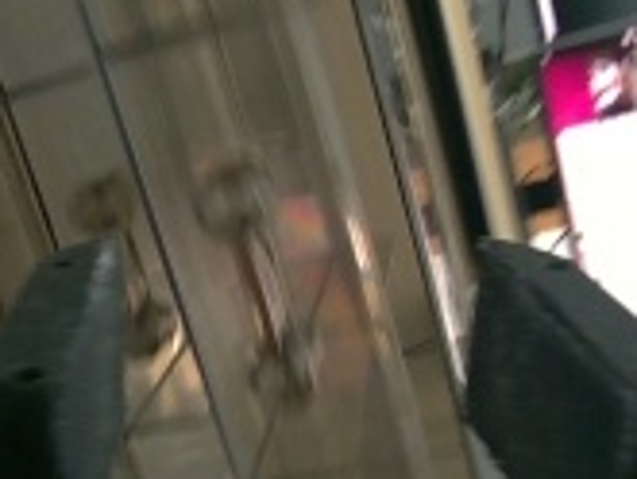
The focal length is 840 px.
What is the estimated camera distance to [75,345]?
0.252 feet

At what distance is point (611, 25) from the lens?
198.8 cm

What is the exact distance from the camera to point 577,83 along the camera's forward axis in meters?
2.12

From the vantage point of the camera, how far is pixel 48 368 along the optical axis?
7.2 cm

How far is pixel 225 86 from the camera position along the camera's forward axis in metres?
0.13

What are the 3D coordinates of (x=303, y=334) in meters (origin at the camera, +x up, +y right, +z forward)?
(-0.017, -0.003, 0.151)

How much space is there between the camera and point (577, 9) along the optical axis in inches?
77.11

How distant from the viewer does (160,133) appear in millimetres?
141

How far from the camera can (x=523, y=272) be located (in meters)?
0.10

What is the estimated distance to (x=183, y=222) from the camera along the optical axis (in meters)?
0.15
